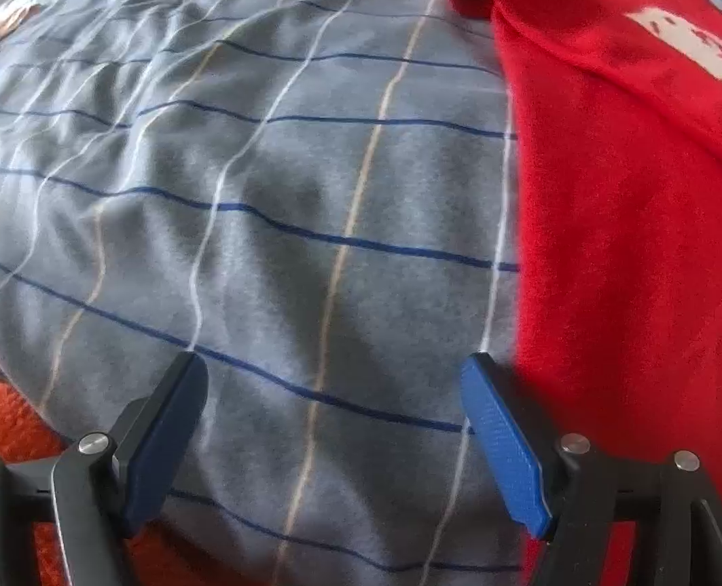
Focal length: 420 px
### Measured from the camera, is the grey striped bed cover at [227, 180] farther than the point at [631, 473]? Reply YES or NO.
YES.

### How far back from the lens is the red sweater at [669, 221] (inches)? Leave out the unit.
5.0

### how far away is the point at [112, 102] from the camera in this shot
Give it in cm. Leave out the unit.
18.7

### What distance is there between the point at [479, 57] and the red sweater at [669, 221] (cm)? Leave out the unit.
11.9

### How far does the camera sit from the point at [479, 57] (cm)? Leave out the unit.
17.8

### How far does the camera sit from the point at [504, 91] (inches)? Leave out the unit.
6.4

